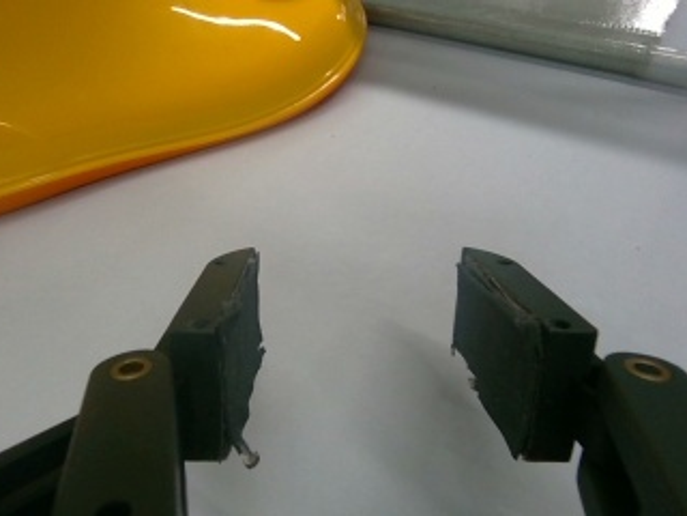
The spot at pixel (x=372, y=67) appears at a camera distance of 20.7 cm.
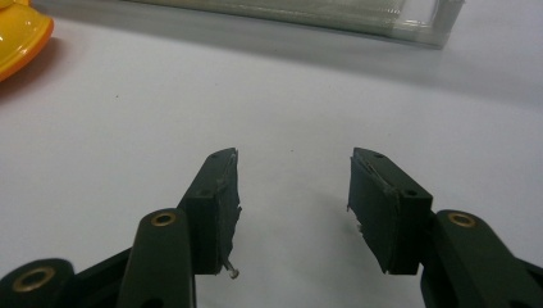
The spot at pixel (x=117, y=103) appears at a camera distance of 17.9 cm.
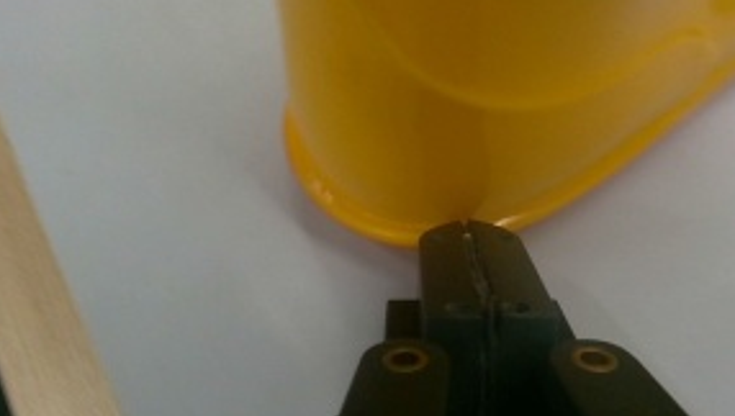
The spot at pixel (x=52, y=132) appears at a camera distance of 15.2 cm.
